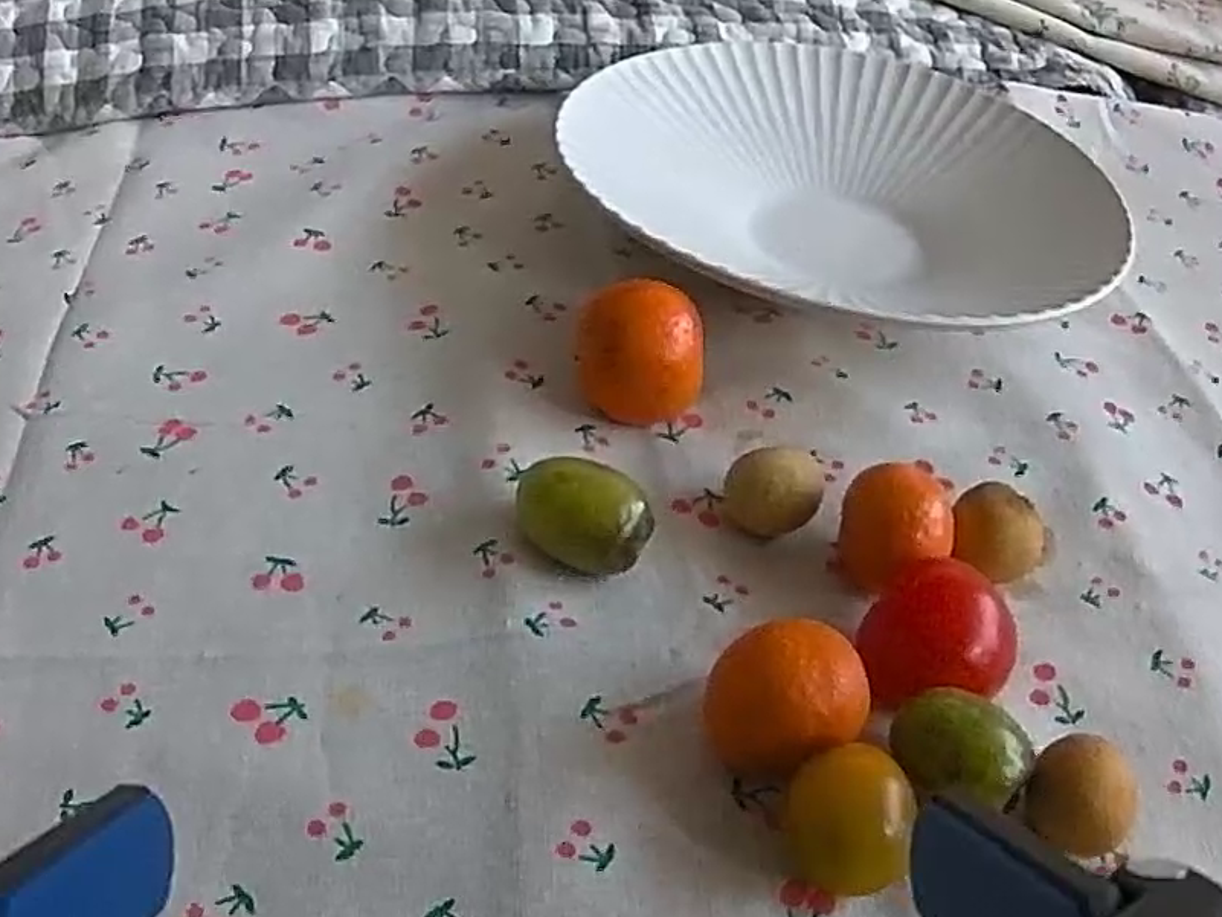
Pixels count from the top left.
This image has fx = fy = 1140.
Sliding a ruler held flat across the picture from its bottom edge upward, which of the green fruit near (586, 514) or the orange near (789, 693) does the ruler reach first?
the orange
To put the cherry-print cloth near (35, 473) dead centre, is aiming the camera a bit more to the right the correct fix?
no
